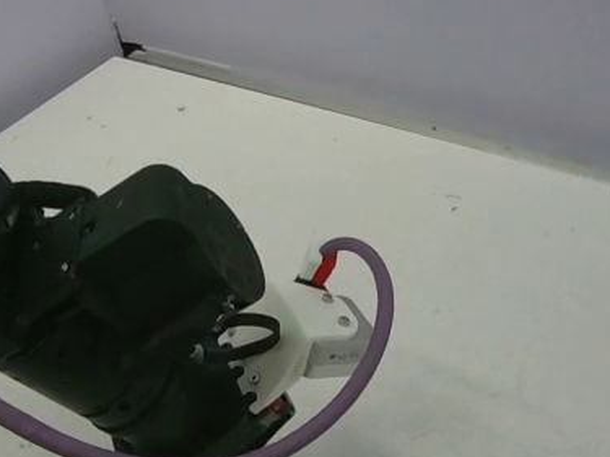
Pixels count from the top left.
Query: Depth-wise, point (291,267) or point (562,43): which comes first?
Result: point (291,267)
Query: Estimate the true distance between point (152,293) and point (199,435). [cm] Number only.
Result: 10.1
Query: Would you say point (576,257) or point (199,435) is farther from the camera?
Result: point (576,257)
